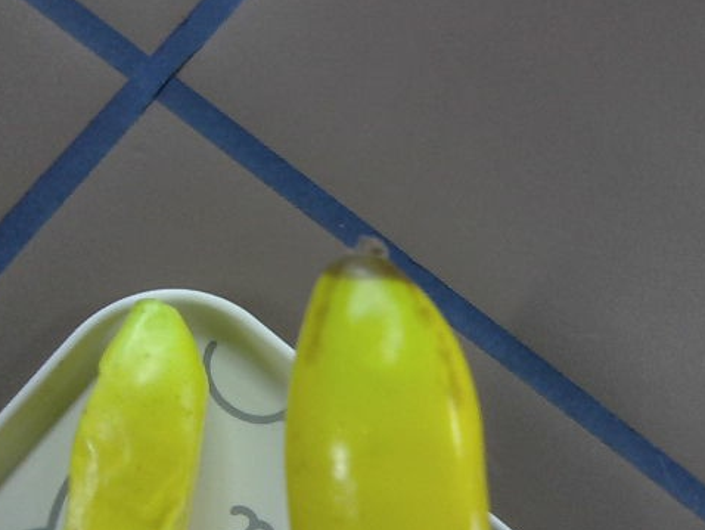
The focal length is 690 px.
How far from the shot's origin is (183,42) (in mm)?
217

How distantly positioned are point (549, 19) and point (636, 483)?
15.9 cm

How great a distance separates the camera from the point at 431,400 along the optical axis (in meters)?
0.135

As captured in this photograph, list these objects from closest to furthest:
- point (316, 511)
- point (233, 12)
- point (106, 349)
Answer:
point (316, 511)
point (106, 349)
point (233, 12)

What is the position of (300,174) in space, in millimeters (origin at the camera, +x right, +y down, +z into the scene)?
(-17, -28, 217)

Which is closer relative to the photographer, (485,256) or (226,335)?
(226,335)

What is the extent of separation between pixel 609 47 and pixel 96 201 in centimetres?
18.2

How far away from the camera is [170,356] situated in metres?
0.170

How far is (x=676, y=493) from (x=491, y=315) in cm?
8.3

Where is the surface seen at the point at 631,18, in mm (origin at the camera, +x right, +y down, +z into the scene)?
(100, -88, 250)

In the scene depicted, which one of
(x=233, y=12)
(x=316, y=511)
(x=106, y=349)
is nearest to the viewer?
(x=316, y=511)

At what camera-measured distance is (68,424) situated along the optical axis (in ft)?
0.616

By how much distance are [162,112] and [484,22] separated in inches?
4.45

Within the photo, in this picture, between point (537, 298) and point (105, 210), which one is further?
point (537, 298)

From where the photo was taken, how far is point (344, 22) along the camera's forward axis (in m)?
0.228

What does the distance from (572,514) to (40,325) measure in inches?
6.72

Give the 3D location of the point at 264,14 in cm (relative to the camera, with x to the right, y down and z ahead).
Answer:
(-2.8, -8.1, 22.3)

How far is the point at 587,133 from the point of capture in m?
0.239

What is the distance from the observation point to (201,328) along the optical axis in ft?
0.648

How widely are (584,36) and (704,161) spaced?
6.1 cm

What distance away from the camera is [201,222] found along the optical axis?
20.8cm

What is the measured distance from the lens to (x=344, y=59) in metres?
0.226

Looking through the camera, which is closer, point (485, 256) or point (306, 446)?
point (306, 446)
